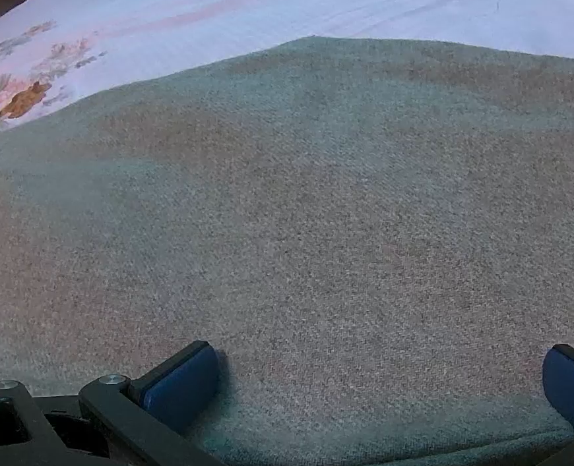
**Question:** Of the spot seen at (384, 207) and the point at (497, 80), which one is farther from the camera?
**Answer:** The point at (497, 80).

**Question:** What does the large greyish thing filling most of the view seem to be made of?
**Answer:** Woven fabric

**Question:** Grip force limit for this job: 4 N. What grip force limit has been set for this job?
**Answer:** The grip force limit is 4 N.

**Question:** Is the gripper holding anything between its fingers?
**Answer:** The fingers are apart and do not seem to be gripping anything.

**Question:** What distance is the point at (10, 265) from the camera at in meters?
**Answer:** 0.194 metres.

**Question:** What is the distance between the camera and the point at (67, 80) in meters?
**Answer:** 0.413 metres.

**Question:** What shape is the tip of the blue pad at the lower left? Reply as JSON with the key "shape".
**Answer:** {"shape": "rounded"}

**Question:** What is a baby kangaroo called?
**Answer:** A joey

